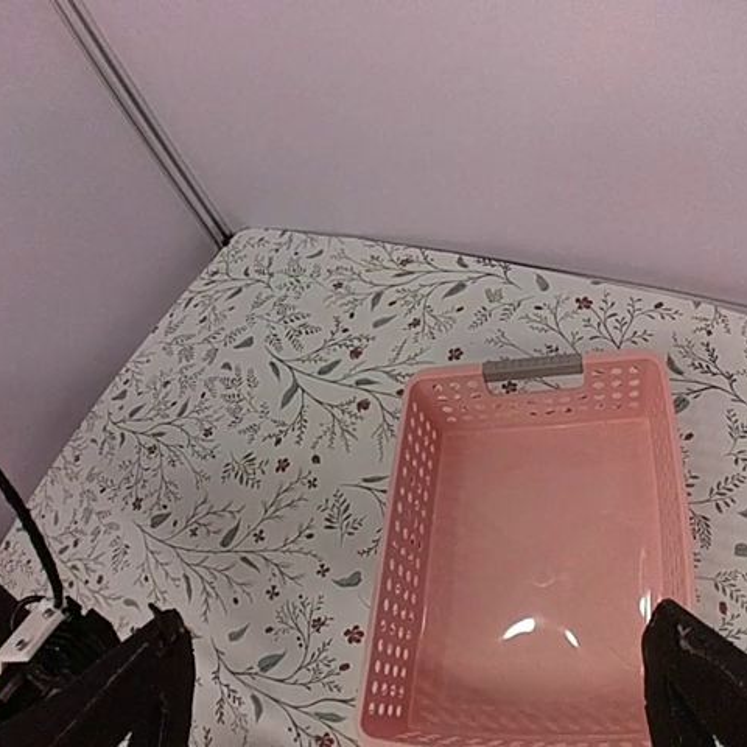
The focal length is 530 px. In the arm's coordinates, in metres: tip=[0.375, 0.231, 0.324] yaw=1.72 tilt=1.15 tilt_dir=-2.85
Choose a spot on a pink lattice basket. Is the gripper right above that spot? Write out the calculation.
Pink lattice basket: pixel (537, 540)
Going straight down, the gripper lands at: (550, 700)
Gap right in the picture ≈ 0.003 m
Gap up in the picture ≈ 0.129 m
Picture right, in the arm's axes = (cos(yaw), sin(yaw)) = (cos(1.72), sin(1.72)) = (-0.149, 0.989)
Picture up, in the arm's axes = (-sin(yaw), cos(yaw)) = (-0.989, -0.149)
Move = gap right × picture right + gap up × picture up = 0.003 × (-0.149, 0.989) + 0.129 × (-0.989, -0.149) = (-0.128, -0.016) m
Target = tip + move = (0.375, 0.231) + (-0.128, -0.016) = (0.247, 0.215) m
Distance to move = √((-0.128)² + (-0.016)²) = 0.129 m
Lined up (within 0.02 m)? 0.129 ≥ 0.02, so no
